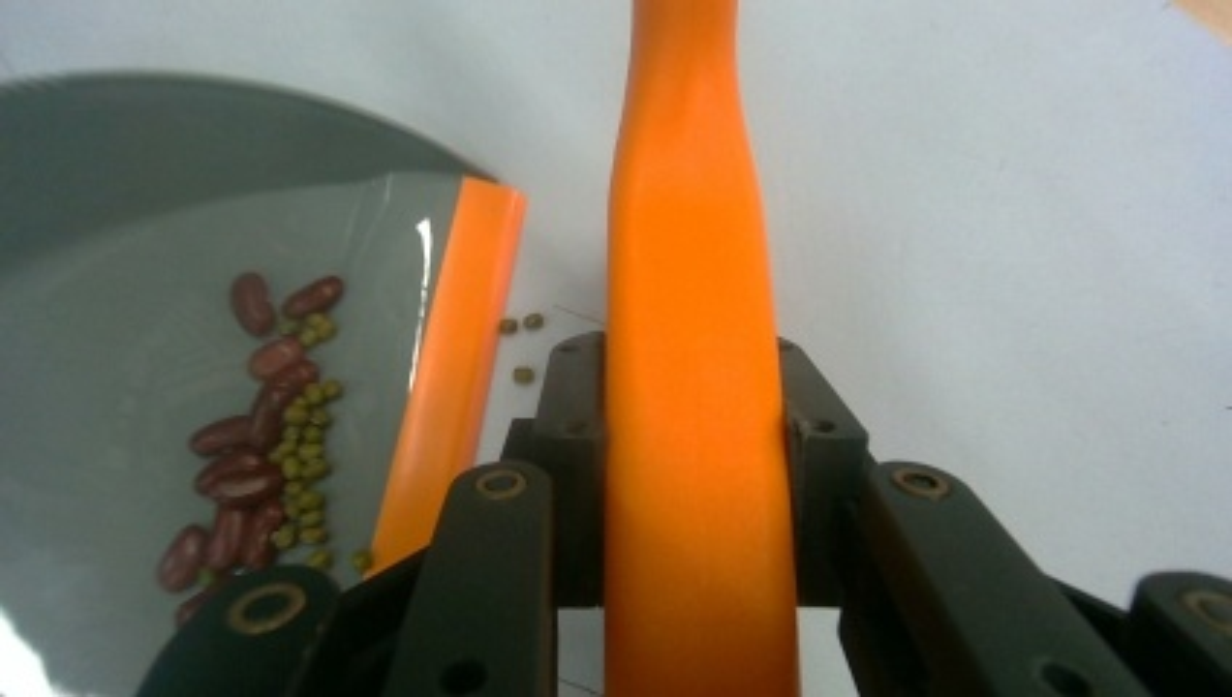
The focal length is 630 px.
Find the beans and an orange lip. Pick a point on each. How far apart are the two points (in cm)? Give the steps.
Beans: at (268, 422), depth ≈ 14.2 cm
Orange lip: at (457, 361), depth ≈ 14.8 cm
Offset in the image plane ≈ 4.3 cm
Depth offset = 14.8 - 14.2 = 0.6 cm
Distance = sqrt(offset in the image plane^2 + depth offset^2) = sqrt(4.3^2 + 0.6^2) = 4.3 cm
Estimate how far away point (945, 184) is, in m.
0.177
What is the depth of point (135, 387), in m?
0.152
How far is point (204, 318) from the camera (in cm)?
15.8
